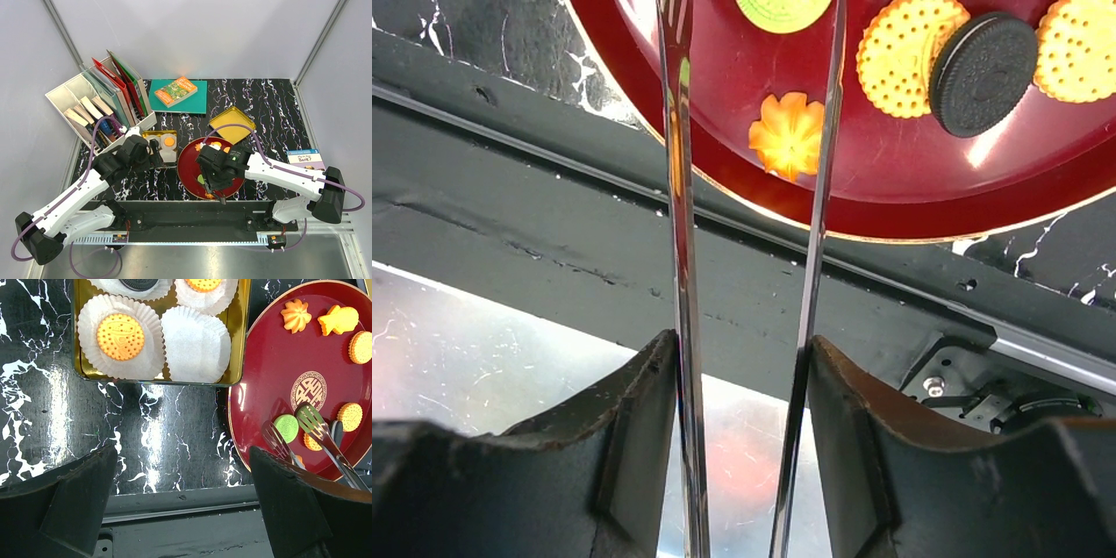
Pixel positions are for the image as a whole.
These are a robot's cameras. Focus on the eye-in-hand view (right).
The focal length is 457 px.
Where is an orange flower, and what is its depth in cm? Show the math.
Position in the image: (786, 133)
Endpoints: (780, 177), (790, 91)
Apparent size = √((790 - 780)² + (177 - 91)²) = 87 px
True size ≈ 4.1 cm
Depth = focal length × true size / apparent size = 457 × 4.1 / 87 = 21.5 cm
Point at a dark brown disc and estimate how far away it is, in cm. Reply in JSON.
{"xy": [982, 72], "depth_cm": 17.9}
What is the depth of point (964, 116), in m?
0.187
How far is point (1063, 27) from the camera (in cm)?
17.7
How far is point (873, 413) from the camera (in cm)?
8.2
